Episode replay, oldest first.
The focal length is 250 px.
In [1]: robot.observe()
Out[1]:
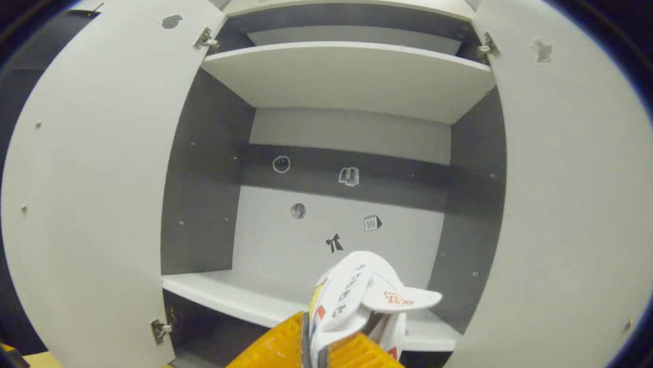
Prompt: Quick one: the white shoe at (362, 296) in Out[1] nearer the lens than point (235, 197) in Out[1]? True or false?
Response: True

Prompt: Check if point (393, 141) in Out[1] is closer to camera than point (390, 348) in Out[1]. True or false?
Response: False

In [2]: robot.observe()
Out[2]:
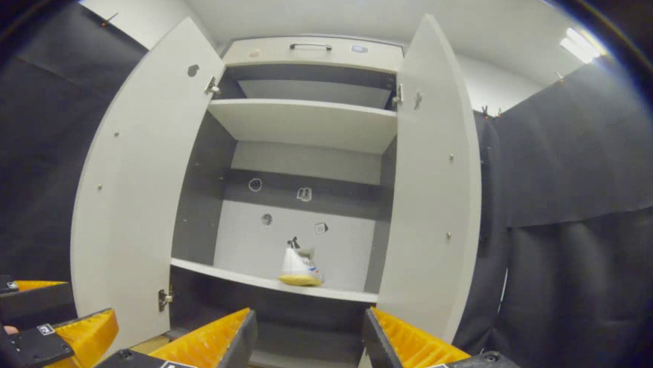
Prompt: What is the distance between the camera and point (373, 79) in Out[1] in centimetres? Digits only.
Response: 38.6

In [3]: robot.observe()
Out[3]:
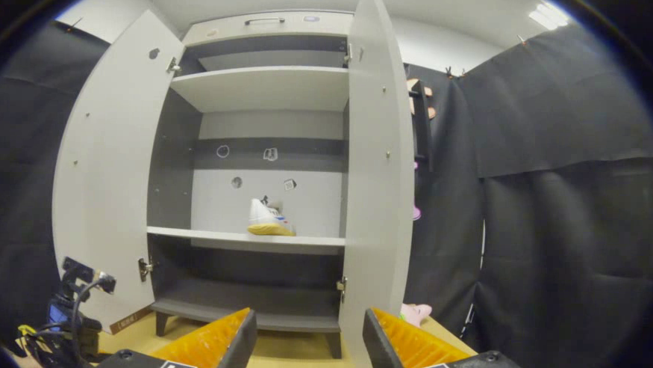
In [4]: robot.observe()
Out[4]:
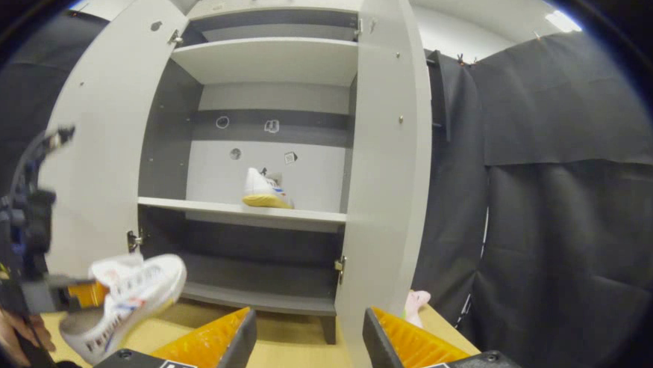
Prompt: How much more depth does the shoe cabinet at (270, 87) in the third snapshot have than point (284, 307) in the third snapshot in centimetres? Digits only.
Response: 14.0

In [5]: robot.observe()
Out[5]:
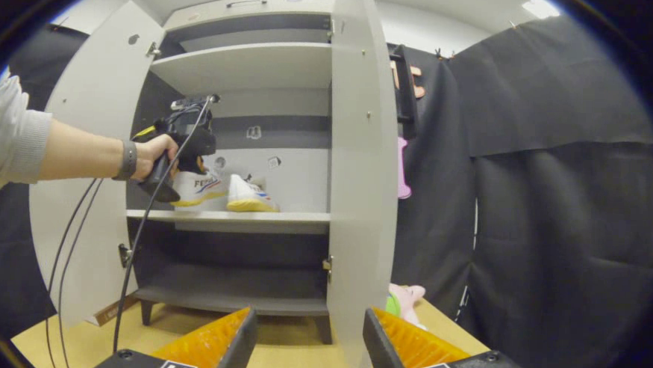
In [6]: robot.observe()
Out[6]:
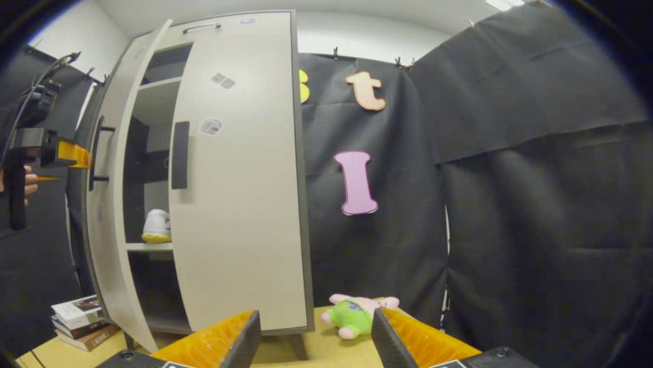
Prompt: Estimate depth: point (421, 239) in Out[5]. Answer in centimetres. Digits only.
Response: 96.9

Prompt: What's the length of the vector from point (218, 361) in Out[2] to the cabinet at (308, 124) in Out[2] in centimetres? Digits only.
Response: 62.1

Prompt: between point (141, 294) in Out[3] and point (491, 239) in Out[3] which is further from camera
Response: point (491, 239) in Out[3]

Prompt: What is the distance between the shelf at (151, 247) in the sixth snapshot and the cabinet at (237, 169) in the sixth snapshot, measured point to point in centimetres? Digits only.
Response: 26.6

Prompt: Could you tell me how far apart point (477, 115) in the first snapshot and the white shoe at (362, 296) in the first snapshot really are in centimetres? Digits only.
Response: 40.7

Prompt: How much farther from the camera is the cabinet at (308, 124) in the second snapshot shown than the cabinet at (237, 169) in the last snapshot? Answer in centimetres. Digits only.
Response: 20.4

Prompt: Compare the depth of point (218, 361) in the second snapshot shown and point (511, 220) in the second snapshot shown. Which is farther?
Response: point (511, 220) in the second snapshot shown

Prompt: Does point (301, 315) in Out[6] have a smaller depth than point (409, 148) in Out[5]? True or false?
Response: True

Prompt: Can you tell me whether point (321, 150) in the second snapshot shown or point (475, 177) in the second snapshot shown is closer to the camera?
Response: point (475, 177) in the second snapshot shown

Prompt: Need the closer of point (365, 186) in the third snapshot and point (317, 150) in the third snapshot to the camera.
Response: point (365, 186) in the third snapshot

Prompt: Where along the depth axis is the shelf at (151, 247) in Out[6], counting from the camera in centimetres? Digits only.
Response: 38.4

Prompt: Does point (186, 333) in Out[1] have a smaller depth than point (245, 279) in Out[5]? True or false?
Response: True

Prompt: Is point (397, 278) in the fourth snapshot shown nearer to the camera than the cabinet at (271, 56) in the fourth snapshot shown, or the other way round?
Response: point (397, 278) in the fourth snapshot shown

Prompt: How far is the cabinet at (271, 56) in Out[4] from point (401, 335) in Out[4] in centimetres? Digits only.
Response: 68.0

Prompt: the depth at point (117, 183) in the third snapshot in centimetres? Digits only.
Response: 33.8

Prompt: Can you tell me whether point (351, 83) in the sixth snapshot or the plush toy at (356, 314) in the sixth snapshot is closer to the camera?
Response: plush toy at (356, 314) in the sixth snapshot

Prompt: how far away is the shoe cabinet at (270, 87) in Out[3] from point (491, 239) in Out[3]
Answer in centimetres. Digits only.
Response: 114.6

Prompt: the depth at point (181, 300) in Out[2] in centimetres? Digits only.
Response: 44.3

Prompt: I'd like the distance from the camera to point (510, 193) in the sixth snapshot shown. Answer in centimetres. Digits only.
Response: 72.7

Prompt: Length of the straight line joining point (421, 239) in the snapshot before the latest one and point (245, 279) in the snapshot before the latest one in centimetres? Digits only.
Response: 77.2

